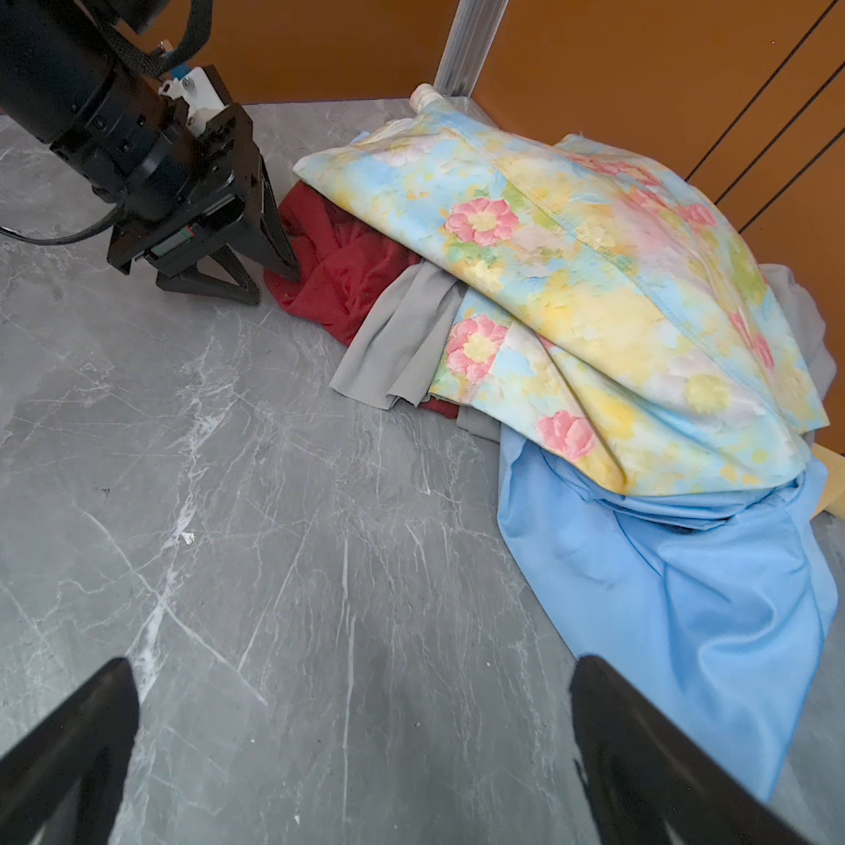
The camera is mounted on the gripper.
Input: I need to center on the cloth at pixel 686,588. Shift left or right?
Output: right
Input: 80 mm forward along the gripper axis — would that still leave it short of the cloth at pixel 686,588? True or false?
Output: true
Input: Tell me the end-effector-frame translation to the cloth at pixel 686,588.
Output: 210 mm right; 139 mm down; 152 mm forward
